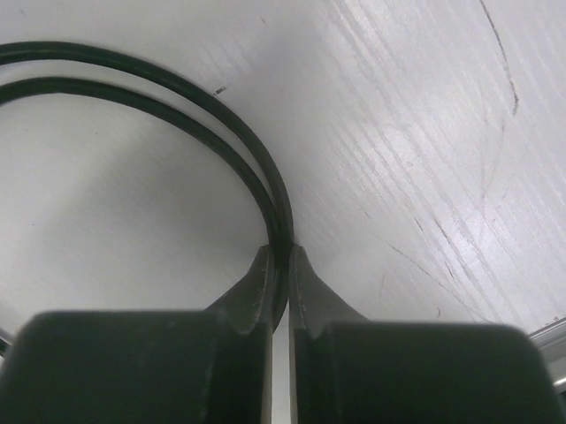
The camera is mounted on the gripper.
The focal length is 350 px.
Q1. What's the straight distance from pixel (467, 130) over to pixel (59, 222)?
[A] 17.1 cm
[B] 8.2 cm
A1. [A]

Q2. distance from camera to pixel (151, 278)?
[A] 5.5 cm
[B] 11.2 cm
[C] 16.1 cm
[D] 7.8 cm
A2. [C]

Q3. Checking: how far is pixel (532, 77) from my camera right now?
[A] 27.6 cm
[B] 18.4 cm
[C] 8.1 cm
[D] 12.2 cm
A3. [D]

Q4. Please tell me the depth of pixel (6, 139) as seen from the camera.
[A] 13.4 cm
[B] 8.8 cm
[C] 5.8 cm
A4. [A]

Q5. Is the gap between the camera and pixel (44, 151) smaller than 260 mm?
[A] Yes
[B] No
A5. [A]

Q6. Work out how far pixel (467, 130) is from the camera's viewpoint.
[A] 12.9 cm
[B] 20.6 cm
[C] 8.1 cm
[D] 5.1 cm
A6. [A]

